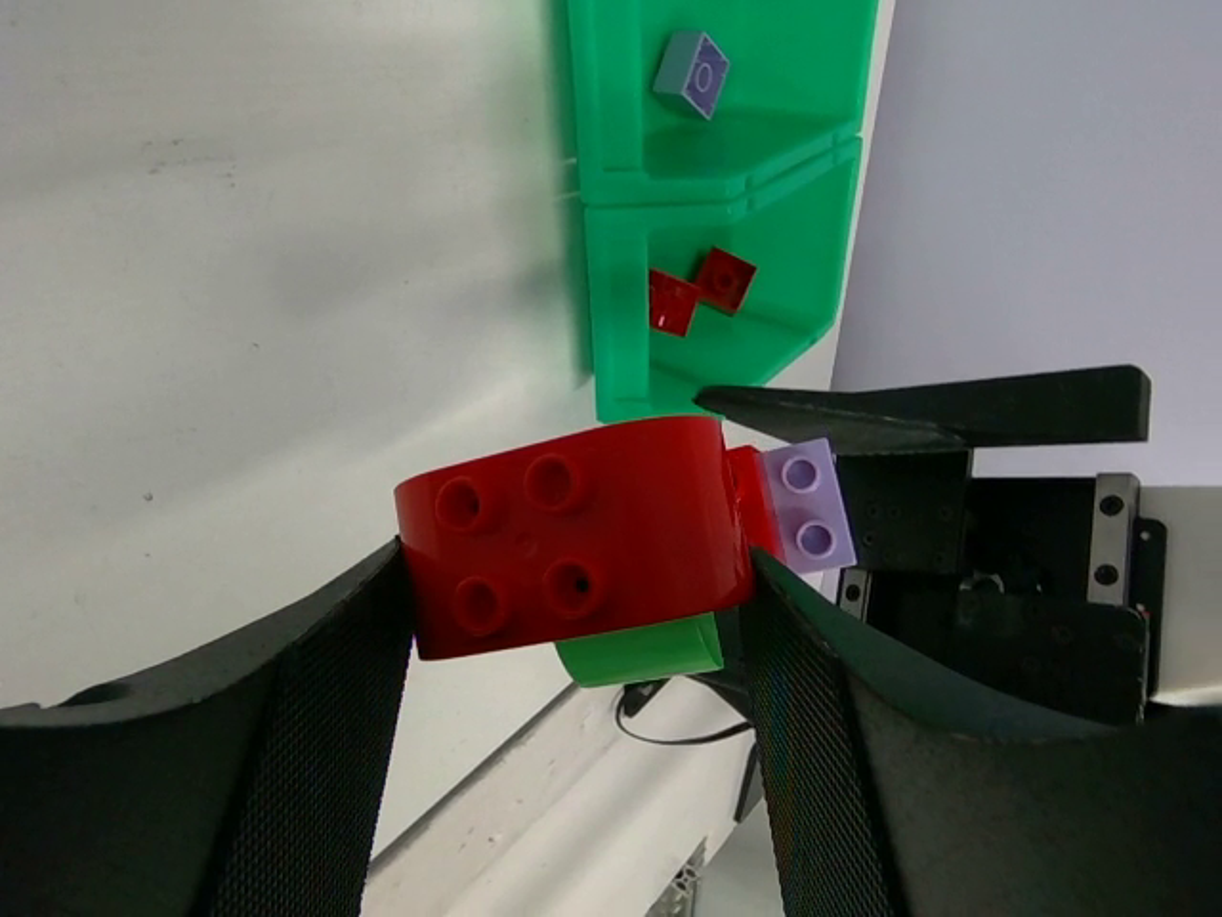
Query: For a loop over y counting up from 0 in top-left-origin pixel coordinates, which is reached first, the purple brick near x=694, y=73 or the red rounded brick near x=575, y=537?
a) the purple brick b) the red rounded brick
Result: a)
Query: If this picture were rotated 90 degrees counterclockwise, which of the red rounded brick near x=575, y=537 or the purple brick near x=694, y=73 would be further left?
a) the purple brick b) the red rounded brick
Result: a)
